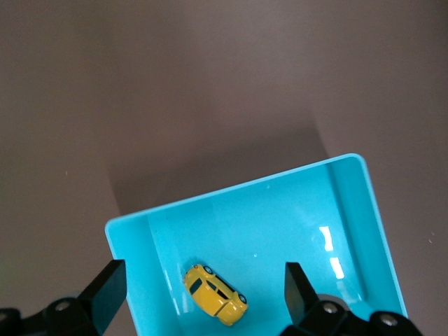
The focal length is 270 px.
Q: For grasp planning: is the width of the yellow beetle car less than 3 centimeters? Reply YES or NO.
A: NO
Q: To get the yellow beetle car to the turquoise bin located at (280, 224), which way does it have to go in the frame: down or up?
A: up
